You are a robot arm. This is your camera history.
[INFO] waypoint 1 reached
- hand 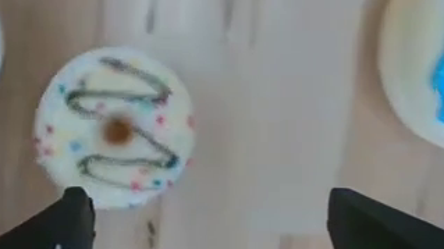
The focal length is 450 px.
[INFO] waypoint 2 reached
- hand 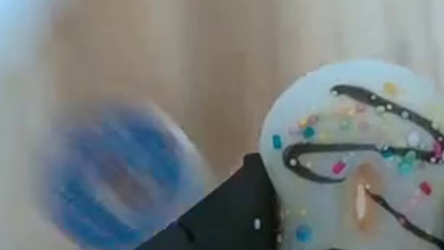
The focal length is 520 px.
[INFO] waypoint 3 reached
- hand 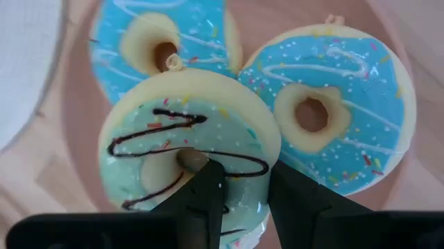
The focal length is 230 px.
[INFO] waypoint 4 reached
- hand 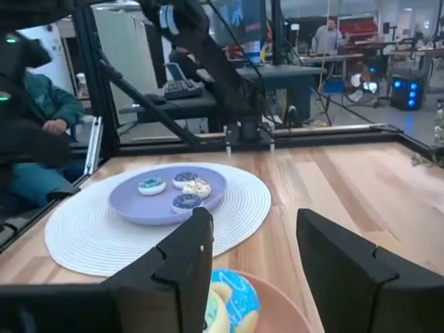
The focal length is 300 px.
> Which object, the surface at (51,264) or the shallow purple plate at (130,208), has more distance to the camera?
The shallow purple plate at (130,208) is farther.
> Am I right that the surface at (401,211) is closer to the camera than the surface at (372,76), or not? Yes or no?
Yes
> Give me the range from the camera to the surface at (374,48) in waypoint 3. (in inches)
Estimated at 3.4 inches.
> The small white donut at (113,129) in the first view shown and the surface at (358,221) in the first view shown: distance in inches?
Looks like 2.8 inches.
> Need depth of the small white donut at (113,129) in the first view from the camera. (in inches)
5.2 inches.
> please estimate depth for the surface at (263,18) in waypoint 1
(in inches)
Close to 6.3 inches.
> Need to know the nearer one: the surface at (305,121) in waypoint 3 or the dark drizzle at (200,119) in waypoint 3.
The dark drizzle at (200,119) in waypoint 3, I think.
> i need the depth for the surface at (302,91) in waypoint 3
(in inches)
Estimated at 3.9 inches.
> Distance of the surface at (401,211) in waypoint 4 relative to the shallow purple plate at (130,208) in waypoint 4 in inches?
It comes to 16.3 inches.
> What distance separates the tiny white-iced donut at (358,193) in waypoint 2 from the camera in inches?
The tiny white-iced donut at (358,193) in waypoint 2 sits about 3.7 inches away.
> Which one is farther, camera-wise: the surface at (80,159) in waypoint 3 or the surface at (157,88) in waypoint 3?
The surface at (80,159) in waypoint 3 is further.
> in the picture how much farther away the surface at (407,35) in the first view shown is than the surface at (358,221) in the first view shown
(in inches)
The surface at (407,35) in the first view shown sits 2.6 inches further back.
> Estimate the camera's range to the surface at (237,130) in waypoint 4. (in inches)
Roughly 30.3 inches from the viewpoint.
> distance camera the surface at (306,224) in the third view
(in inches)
Somewhere near 2.5 inches.
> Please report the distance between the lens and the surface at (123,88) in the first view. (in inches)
Roughly 5.1 inches.
